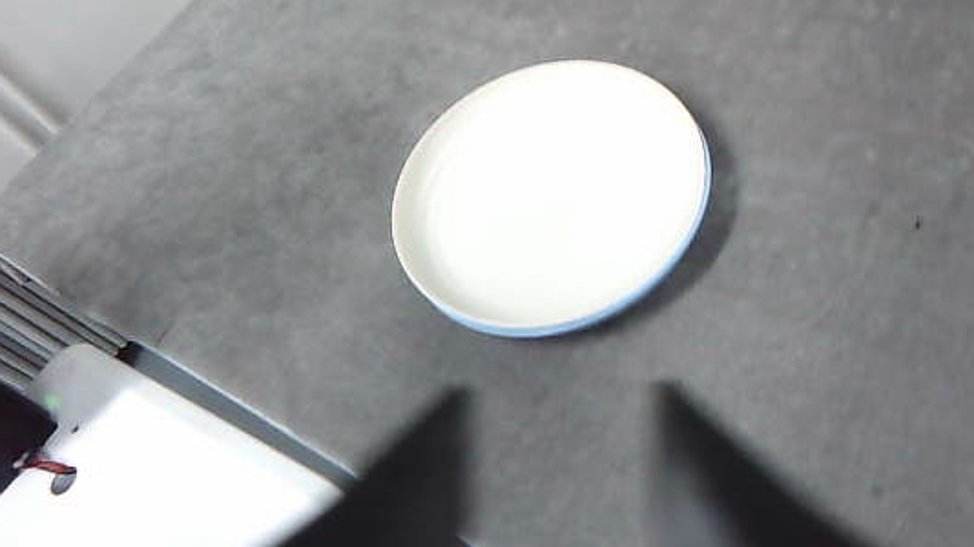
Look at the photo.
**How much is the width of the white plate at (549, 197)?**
20.1 centimetres

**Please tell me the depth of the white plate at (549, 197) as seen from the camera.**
53.3 centimetres

